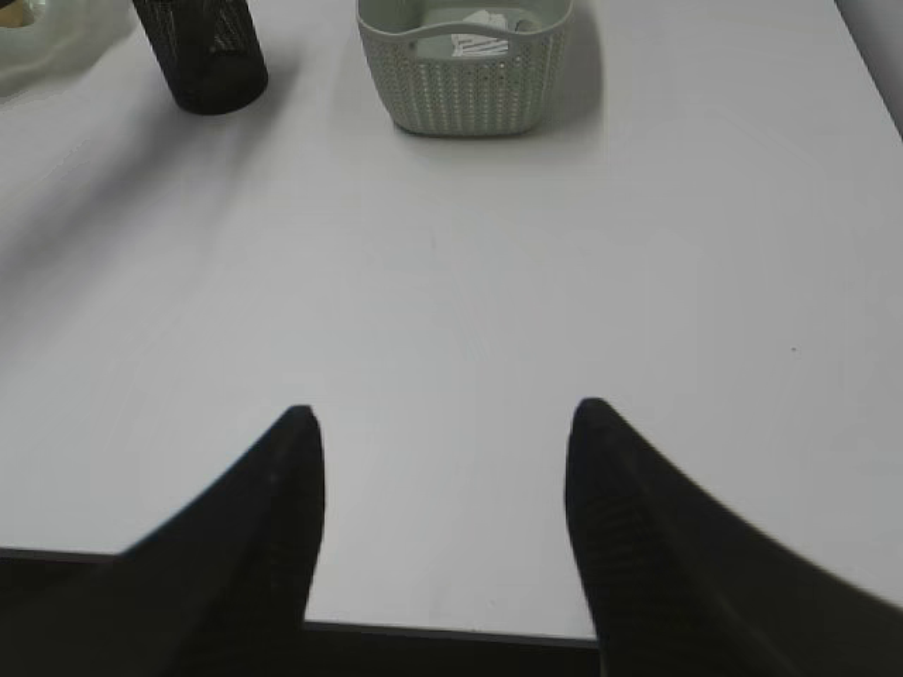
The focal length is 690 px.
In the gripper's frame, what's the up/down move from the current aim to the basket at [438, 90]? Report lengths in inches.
Up by 0.6 inches
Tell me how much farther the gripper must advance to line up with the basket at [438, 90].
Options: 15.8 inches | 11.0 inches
15.8 inches
